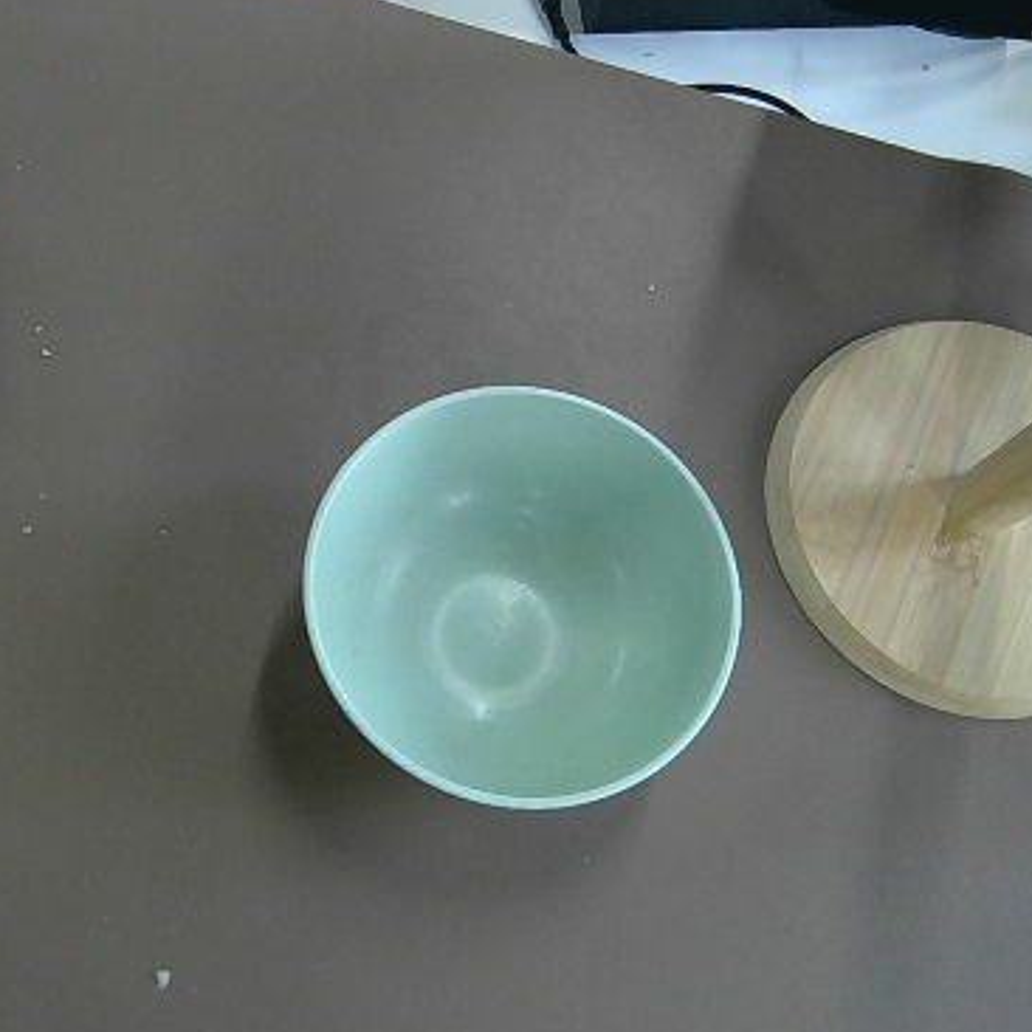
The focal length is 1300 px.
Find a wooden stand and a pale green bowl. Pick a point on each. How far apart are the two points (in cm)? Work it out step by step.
Wooden stand: pixel (971, 497), depth: about 44.7 cm
Pale green bowl: pixel (525, 590), depth: about 44.2 cm
Gap in the image plane: about 15.7 cm
Depth gap = 44.7 - 44.2 = 0.5 cm
Total distance = sqrt(gap in the image plane^2 + depth gap^2) = sqrt(15.7^2 + 0.5^2) = 15.7 cm
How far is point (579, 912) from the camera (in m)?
0.42
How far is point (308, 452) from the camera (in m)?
0.47
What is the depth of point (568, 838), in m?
0.43
